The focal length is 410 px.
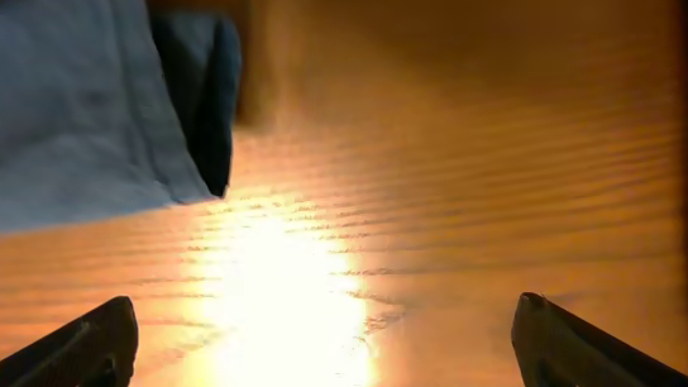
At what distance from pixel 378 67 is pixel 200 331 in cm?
15.2

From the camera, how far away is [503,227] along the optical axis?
18.8 cm

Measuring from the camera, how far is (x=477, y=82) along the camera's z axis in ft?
0.562

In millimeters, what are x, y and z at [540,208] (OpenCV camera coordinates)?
(86, 6, 186)

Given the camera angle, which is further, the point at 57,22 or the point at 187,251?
the point at 187,251

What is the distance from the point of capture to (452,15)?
0.164m

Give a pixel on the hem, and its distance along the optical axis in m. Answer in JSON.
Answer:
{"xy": [146, 95], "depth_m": 0.158}

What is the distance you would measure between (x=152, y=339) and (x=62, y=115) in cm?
11.6

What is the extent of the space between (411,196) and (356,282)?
49 millimetres

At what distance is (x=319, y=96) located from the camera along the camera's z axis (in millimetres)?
173

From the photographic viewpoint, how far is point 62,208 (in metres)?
0.174

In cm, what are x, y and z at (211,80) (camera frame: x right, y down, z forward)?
(-5.5, -4.7, 16.6)

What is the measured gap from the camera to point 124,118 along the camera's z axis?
162 millimetres

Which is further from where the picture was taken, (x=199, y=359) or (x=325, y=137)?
(x=199, y=359)

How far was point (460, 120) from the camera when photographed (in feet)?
0.576

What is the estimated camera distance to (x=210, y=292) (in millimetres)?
197

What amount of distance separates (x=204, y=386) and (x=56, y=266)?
96 millimetres
